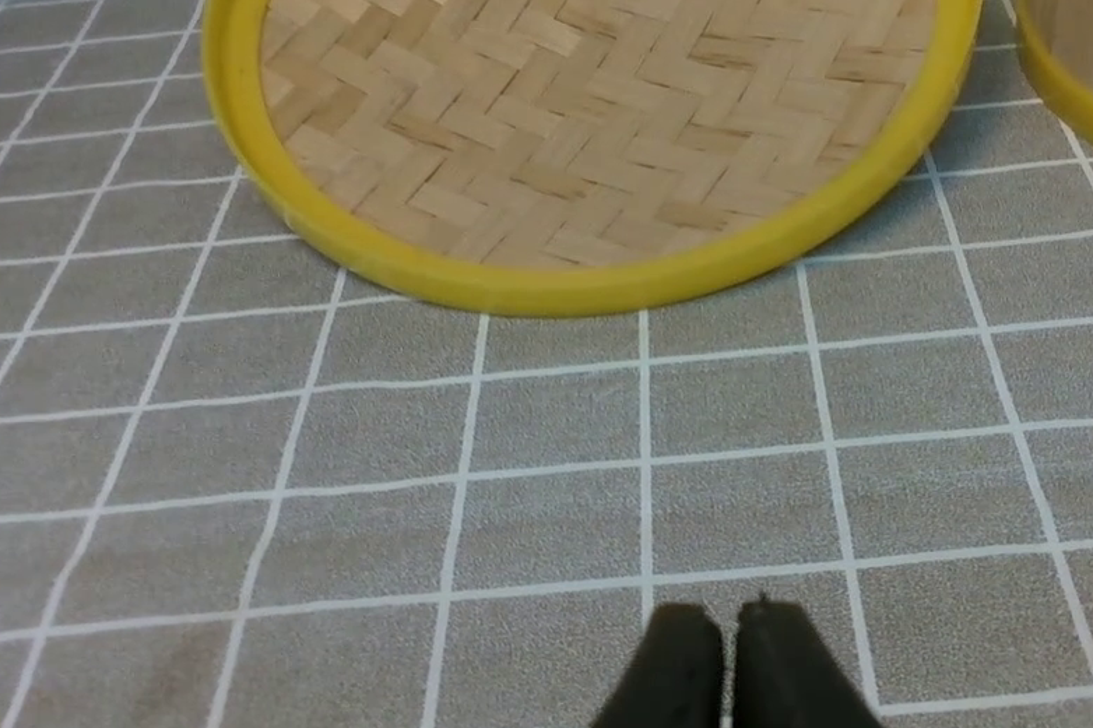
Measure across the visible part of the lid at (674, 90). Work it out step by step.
Physical span ≈ 24.7 cm
Edge pixels: (208, 90), (959, 90)
Apparent span = 959 − 208 = 751 px
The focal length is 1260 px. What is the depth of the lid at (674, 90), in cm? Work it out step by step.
Depth = focal length × physical span ÷ apparent span = 1260 × 24.7 ÷ 751 = 41.4 cm
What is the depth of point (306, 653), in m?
0.290
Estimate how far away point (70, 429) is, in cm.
35.5
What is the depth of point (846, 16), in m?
0.433
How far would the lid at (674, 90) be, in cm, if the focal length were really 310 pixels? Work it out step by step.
Depth = focal length × physical span ÷ apparent span = 310 × 24.7 ÷ 751 = 10.2 cm
